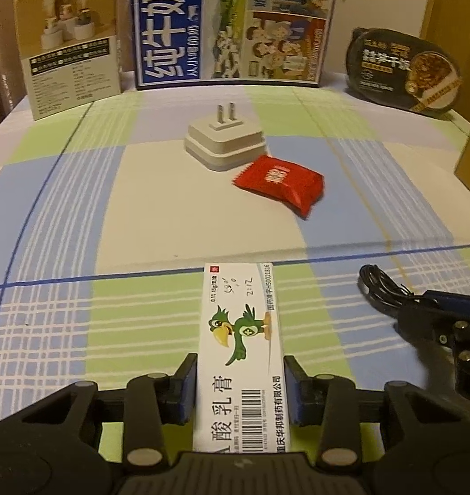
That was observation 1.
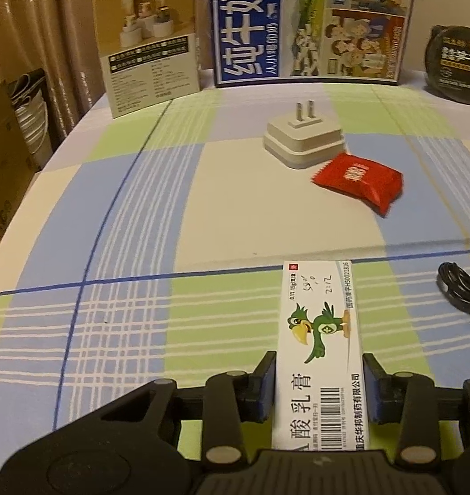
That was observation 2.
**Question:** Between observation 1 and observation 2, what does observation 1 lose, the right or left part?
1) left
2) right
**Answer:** 1

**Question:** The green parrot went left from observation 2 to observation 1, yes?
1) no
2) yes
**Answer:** 2

